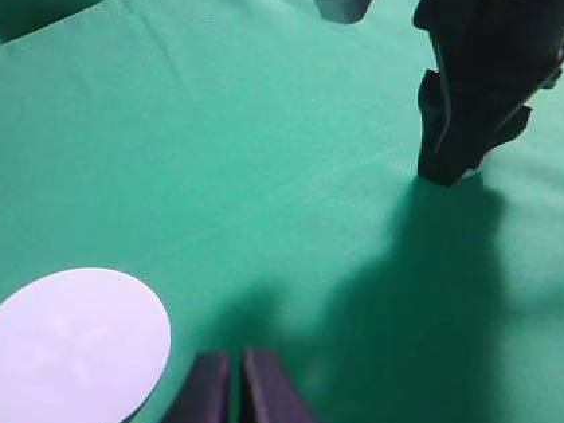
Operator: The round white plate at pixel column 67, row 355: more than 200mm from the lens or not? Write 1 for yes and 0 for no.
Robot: 1
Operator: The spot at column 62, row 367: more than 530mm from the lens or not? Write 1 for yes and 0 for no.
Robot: 0
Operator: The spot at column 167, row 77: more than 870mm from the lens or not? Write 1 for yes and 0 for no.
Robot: 0
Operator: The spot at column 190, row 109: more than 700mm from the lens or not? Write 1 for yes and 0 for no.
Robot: 0
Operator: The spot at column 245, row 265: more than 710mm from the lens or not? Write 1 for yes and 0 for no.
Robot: 0
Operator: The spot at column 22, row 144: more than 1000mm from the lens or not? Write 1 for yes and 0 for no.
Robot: 0
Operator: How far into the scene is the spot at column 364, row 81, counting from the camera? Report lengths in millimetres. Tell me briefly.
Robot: 500mm or so.
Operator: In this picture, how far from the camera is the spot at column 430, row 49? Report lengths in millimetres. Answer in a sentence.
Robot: The camera is 510mm from the spot at column 430, row 49.
